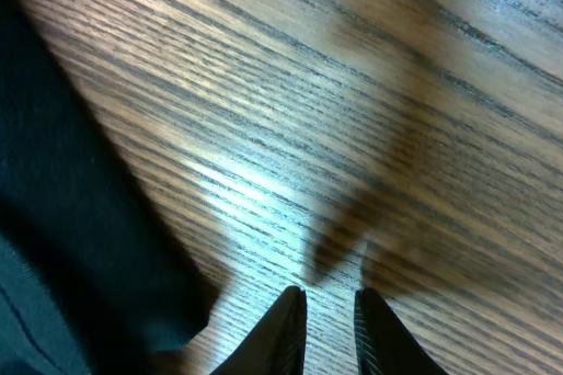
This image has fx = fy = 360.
Input: how far till the fingertips are even with the garment at (94, 302)
Output: That'd be 0.5 in.
Input: For the garment at (94, 302), what's the left/right correction for the gripper?
Output: About 2.9 in to the left, I think.
